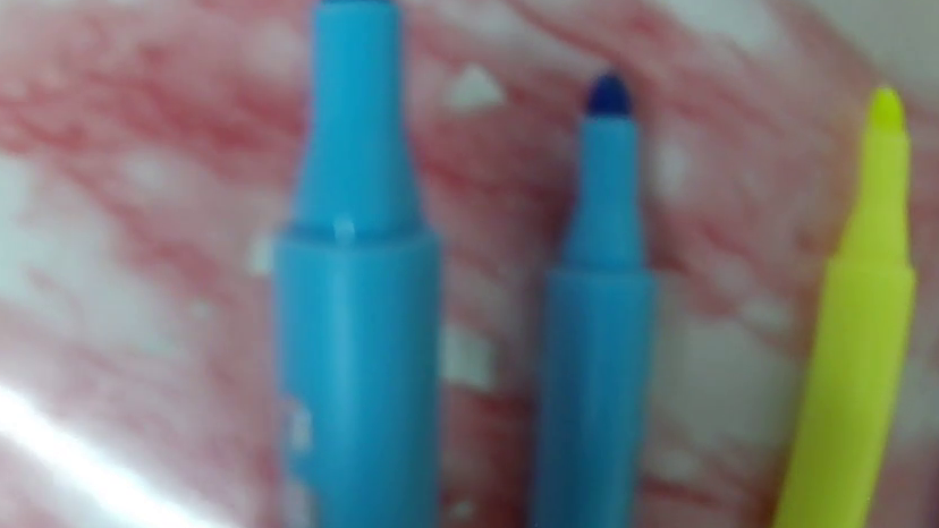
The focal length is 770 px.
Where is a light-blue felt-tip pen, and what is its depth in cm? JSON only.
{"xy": [356, 315], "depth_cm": 6.1}
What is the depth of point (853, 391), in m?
0.089
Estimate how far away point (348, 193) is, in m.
0.061
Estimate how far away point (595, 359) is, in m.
0.093
